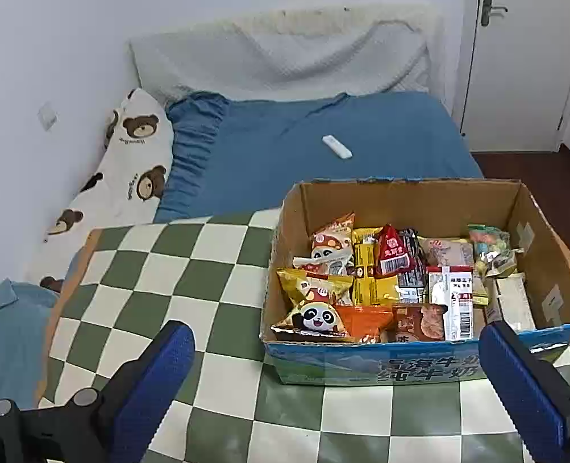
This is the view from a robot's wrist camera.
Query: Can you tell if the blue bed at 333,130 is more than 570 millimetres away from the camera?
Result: yes
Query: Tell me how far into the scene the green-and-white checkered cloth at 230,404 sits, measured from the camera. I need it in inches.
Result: 14.5
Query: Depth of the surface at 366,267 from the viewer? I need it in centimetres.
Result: 42.3
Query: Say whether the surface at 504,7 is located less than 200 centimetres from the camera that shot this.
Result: yes
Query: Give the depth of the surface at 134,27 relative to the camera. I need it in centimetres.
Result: 137.7
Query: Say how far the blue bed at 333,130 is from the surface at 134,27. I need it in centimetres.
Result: 110.7
